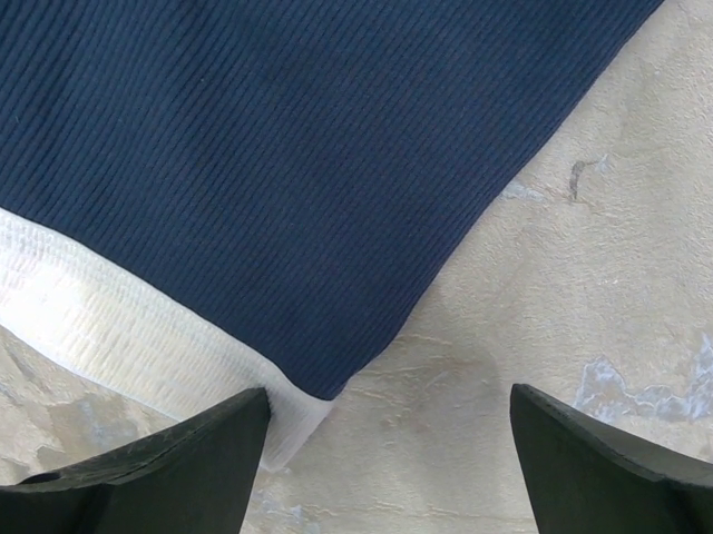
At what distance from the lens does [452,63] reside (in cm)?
12.6

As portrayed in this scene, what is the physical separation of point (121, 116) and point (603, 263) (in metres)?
0.14

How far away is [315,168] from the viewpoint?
134mm

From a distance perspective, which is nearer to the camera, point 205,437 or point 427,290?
point 205,437

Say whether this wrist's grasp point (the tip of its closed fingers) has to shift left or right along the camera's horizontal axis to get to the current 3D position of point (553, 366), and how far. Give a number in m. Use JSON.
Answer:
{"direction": "right", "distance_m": 0.057}

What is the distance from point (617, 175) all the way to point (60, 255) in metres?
0.16

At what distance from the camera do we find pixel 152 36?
124mm

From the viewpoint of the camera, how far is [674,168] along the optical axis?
0.14 metres

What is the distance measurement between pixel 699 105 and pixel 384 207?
0.10 meters

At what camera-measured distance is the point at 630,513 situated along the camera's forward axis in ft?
0.23

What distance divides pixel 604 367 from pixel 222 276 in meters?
0.13

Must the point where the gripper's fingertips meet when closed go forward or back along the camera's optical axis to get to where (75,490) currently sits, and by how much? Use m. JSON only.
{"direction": "back", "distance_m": 0.085}

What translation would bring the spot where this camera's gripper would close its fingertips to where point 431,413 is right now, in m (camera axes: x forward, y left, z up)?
(0.016, -0.017, -0.012)

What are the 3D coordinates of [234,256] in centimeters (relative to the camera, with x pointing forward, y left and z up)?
(13.9, 3.4, 0.3)

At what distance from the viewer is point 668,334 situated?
15.3 cm

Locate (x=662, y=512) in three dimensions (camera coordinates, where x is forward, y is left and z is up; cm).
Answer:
(6.1, -4.1, -3.3)

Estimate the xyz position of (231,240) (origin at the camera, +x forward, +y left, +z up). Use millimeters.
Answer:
(138, 35, 7)

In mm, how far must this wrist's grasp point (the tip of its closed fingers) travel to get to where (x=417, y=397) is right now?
20

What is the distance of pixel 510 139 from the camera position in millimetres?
130

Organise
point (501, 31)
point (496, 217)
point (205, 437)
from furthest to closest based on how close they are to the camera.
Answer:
point (496, 217) → point (501, 31) → point (205, 437)

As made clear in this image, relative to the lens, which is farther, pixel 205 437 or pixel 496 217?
pixel 496 217

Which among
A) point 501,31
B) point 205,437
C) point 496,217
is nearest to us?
point 205,437

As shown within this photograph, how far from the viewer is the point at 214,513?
0.10 meters

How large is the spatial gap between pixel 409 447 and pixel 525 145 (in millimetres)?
106

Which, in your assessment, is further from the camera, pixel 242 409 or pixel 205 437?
pixel 242 409

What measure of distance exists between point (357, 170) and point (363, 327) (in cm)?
4.7

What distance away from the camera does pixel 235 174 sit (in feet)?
0.44
